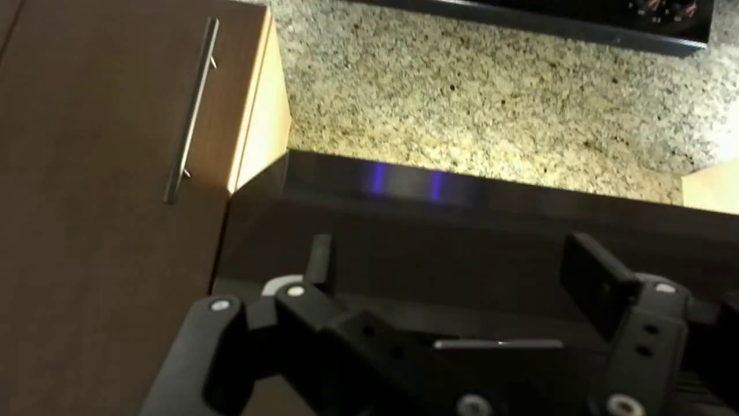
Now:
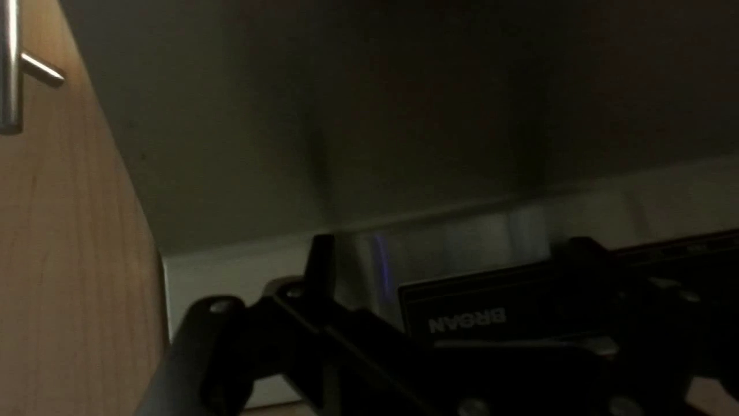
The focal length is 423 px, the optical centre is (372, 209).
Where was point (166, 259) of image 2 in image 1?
[217, 284]
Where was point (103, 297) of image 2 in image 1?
[179, 291]
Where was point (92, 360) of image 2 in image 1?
[166, 318]
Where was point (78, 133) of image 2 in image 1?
[188, 208]
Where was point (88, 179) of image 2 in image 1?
[187, 233]
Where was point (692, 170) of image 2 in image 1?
[438, 314]
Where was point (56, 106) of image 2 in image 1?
[180, 190]
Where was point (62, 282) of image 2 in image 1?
[161, 278]
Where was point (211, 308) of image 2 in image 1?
on the gripper
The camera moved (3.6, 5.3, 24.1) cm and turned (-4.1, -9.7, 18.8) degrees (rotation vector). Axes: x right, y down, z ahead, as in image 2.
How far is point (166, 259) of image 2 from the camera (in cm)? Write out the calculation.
Match in image 1: (217, 284)
Lens distortion: small
Corrected for the turn = (217, 284) rotated by (4.1, 9.7, -18.8) degrees = (320, 283)
Disparity in x = 320 - 166 = 154 px
Pixels from centre = 320 - 372 = -52 px
Depth = (focal length × move right - pixels from centre × move ahead) / disparity = (423 × 3.6 - (-52) × 24.1) / 154 = (1522.8 - (-1253.2)) / 154 = 2776 / 154 = 18.0 cm
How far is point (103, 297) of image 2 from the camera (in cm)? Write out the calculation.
Match in image 1: (179, 291)
Lens distortion: small
Corrected for the turn = (179, 291) rotated by (4.1, 9.7, -18.8) degrees = (290, 299)
Disparity in x = 290 - 103 = 187 px
Pixels from centre = 290 - 372 = -82 px
Depth = (focal length × move right - pixels from centre × move ahead) / disparity = (423 × 3.6 - (-82) × 24.1) / 187 = (1522.8 - (-1976.2)) / 187 = 3499 / 187 = 18.7 cm
